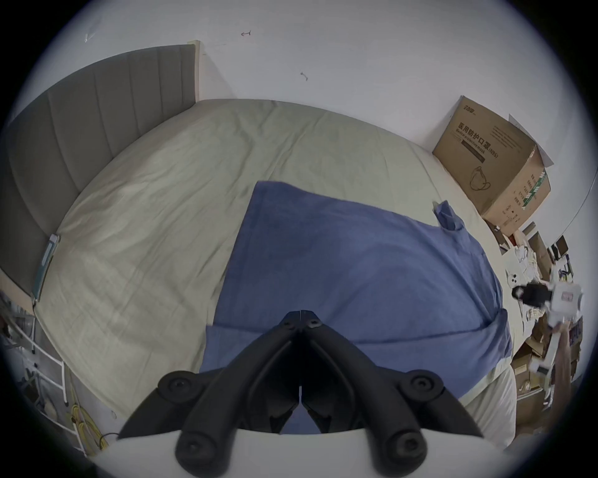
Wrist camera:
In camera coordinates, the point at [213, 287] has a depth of 18.7 centimetres.
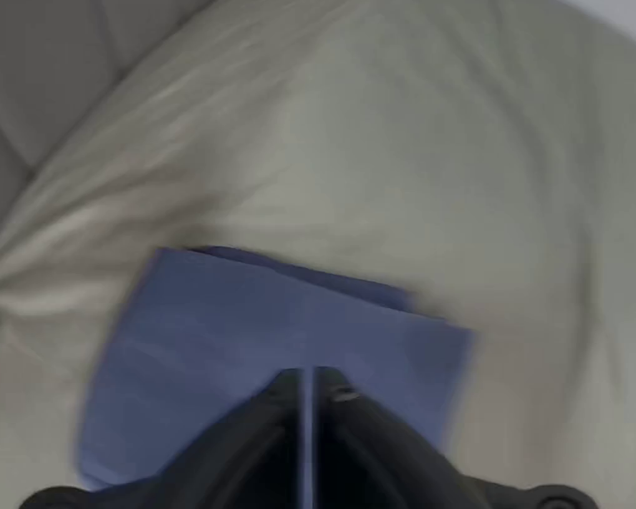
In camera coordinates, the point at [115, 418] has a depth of 18.4 centimetres.
